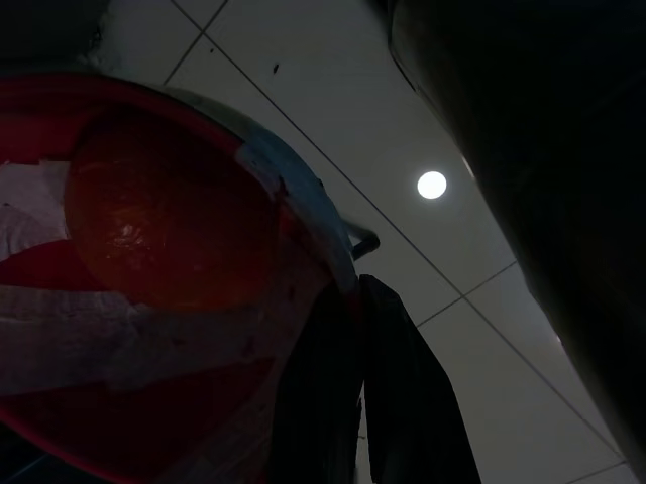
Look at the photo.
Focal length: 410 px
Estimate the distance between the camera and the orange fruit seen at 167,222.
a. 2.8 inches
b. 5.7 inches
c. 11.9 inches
b.
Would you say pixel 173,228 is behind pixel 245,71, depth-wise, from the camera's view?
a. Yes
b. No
b.
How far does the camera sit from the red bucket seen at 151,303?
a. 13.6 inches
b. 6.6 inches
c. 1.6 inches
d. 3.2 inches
b.
